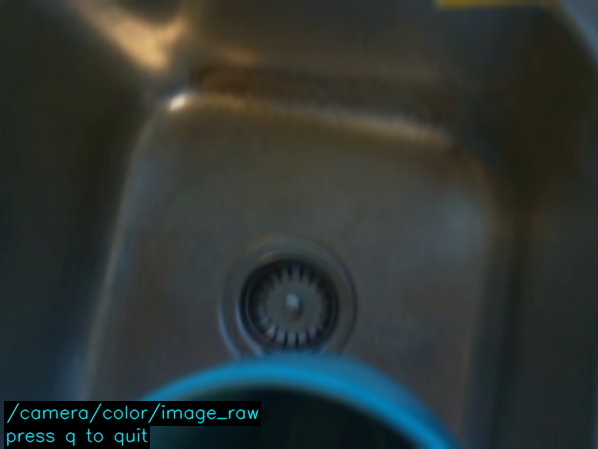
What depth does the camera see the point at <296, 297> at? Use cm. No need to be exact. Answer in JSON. {"estimate_cm": 38}
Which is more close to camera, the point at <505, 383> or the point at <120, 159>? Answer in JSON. {"estimate": "point at <505, 383>"}
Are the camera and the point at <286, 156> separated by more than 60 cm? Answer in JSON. {"estimate": false}
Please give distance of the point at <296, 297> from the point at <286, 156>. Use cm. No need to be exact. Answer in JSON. {"estimate_cm": 10}
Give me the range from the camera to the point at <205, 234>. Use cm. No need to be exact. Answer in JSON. {"estimate_cm": 40}
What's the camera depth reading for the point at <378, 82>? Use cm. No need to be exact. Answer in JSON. {"estimate_cm": 36}
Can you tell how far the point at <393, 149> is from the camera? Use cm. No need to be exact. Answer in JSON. {"estimate_cm": 38}
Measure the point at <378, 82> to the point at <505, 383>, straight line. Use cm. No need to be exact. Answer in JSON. {"estimate_cm": 20}
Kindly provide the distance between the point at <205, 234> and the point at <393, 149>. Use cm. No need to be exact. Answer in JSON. {"estimate_cm": 15}
